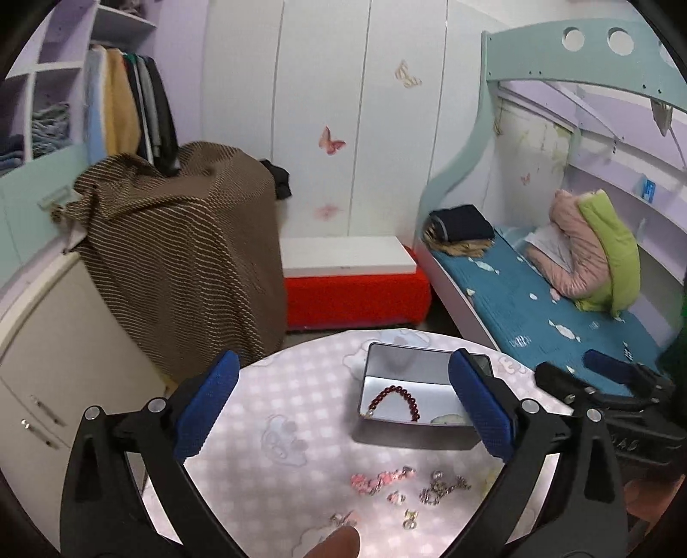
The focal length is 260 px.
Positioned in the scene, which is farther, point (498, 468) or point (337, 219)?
point (337, 219)

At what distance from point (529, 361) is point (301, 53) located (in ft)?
4.942

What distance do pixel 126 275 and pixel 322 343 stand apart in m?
0.588

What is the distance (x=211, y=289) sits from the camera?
21.74 inches

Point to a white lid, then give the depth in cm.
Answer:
(349, 255), 122.8 cm

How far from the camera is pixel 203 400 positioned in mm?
74

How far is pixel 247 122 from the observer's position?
100.2 cm

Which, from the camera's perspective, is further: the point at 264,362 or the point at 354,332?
the point at 354,332

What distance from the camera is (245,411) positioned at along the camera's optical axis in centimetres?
26.3

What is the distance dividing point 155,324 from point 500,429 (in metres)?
0.853

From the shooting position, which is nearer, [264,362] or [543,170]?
[264,362]

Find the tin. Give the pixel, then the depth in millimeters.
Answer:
[411, 386], 306 millimeters

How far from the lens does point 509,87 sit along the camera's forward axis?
942mm

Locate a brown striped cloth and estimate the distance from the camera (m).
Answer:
(180, 249), 0.503 m

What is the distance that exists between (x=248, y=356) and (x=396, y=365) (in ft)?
1.674

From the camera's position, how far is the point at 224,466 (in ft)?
0.658

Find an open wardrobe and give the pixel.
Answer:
(125, 107)

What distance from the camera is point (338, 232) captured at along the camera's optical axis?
1390mm

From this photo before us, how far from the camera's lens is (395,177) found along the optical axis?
1255mm

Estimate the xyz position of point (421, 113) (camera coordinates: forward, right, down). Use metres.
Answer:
(1.076, 0.381, -0.797)

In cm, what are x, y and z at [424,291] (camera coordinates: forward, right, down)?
(122.3, 38.2, 7.3)
